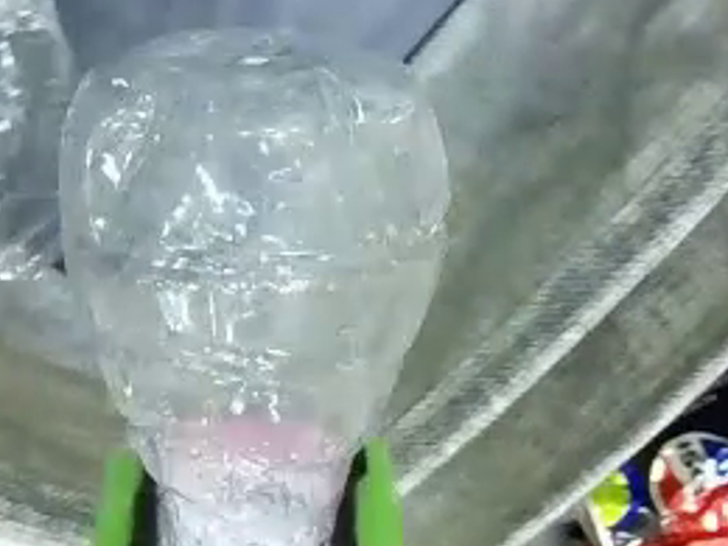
camera depth of the spot at column 508, row 54	0.30 meters
more distant: the spot at column 687, row 421 or the spot at column 690, row 387	The spot at column 687, row 421
viewer distance to the spot at column 32, row 303	0.29 meters
the spot at column 211, row 203 ↔ the spot at column 253, row 530 distance	0.04 meters
direct distance the spot at column 508, row 54–the spot at column 32, row 303	0.16 meters
the spot at column 253, row 530 range from camera	0.12 meters
